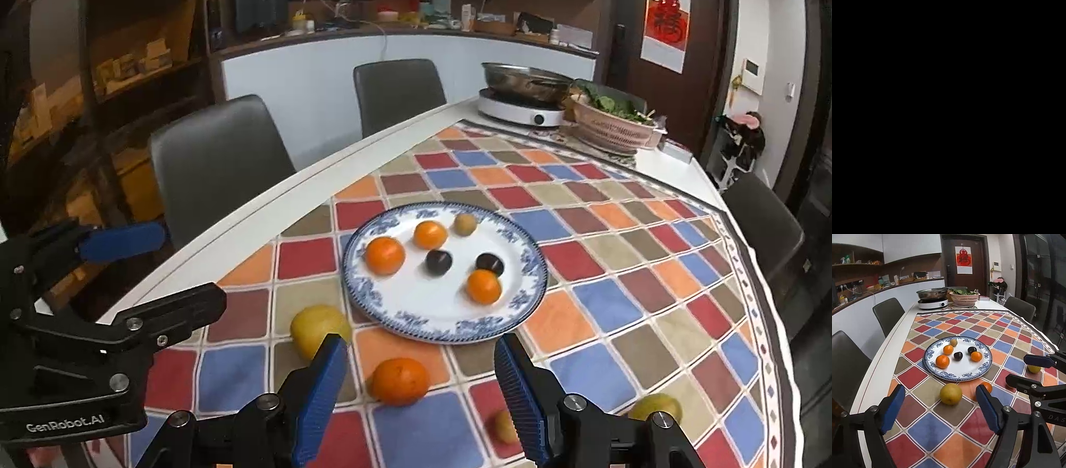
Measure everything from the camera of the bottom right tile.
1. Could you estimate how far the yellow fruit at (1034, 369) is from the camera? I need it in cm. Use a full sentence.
From where the picture was taken, the yellow fruit at (1034, 369) is about 25.8 cm away.
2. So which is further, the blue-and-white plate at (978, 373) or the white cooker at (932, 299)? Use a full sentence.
Of the blue-and-white plate at (978, 373) and the white cooker at (932, 299), the one sitting further away is the white cooker.
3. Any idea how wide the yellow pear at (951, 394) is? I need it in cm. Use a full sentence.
To fit around the yellow pear at (951, 394), the fingers should spread 4.8 cm.
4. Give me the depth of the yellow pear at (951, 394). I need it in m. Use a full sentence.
Seen from the camera, the yellow pear at (951, 394) lies at a depth of 0.219 m.
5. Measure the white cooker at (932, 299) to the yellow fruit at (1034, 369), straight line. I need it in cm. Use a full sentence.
The distance of the white cooker at (932, 299) from the yellow fruit at (1034, 369) is about 79.4 cm.
